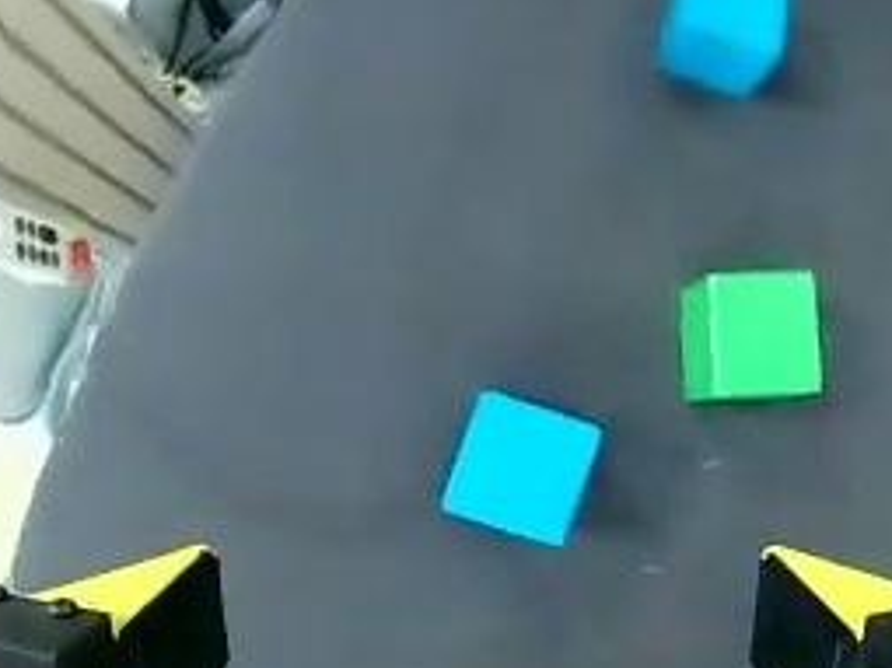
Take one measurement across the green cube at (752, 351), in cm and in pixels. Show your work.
True span ≈ 3.1 cm
Edges: (748, 269), (755, 399)
Apparent span = √((755 - 748)² + (399 - 269)²) = 130 px
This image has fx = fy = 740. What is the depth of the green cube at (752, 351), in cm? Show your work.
Distance from the camera = focal length × true span / apparent span = 740 × 3.1 / 130 = 17.6 cm
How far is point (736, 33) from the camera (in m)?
0.185
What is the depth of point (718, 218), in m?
0.206
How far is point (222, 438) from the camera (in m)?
0.193
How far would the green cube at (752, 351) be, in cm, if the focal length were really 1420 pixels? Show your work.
Distance from the camera = focal length × true span / apparent span = 1420 × 3.1 / 130 = 33.9 cm
